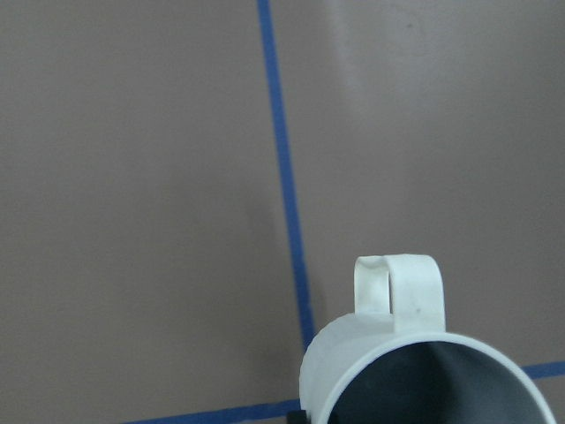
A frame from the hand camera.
Query: The spot at pixel (157, 270) — depth, in cm? A rough figure will do.
Result: The photo places the spot at pixel (157, 270) at a depth of 28 centimetres.
Query: i need the depth for the spot at pixel (30, 318)
(in cm) A rough figure will do.
Result: The spot at pixel (30, 318) is at a depth of 27 centimetres.
Query: Say the depth of the spot at pixel (458, 92). (in cm) A rough figure will do.
Result: From the viewpoint of this photo, the spot at pixel (458, 92) is 31 centimetres away.
Query: Range to the spot at pixel (432, 224), in cm? A rough figure will do.
Result: From the lens, the spot at pixel (432, 224) is about 29 centimetres away.
Query: Is the separation between the spot at pixel (225, 305) and the camera under 10 centimetres? Answer yes or no.
Result: no
